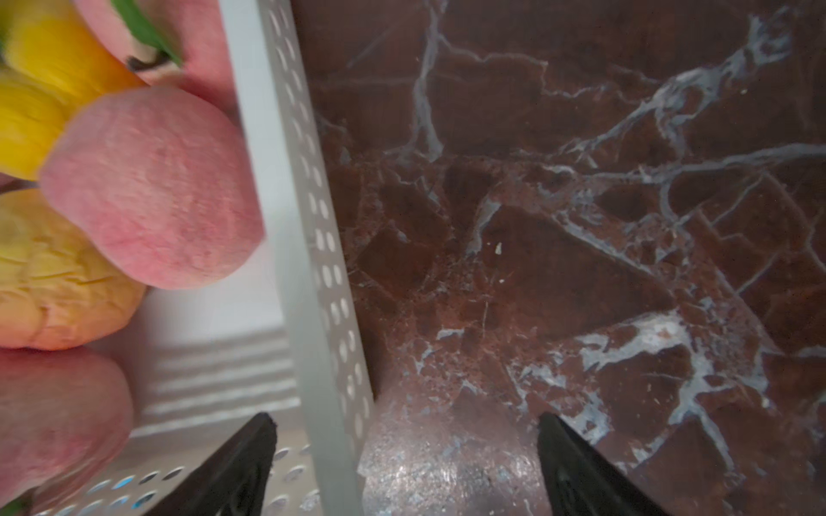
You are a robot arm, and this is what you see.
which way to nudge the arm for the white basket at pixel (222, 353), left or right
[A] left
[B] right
A
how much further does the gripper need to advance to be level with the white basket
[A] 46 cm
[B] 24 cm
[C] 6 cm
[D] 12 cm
C
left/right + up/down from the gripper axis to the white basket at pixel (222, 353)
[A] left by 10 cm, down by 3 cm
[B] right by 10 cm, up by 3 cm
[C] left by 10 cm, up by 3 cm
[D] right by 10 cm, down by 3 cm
A
